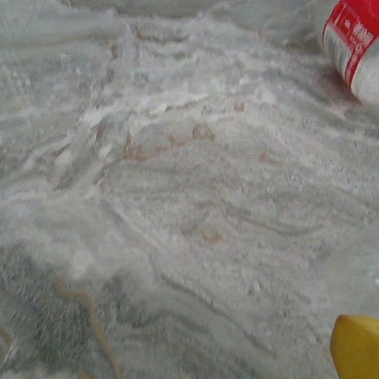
<question>Does the red-labelled bottle at (377, 44) appear on the right-hand side relative to the gripper?
1: No
2: Yes</question>
<answer>2</answer>
<question>In the wrist camera's image, what's the vertical gap between the red-labelled bottle at (377, 44) and the gripper's pointing direction?
1: up 7.3 cm
2: down 7.3 cm</question>
<answer>1</answer>
<question>How far from the camera would you say the red-labelled bottle at (377, 44) is?
1: 18.2 cm
2: 7.6 cm
3: 11.7 cm</question>
<answer>1</answer>
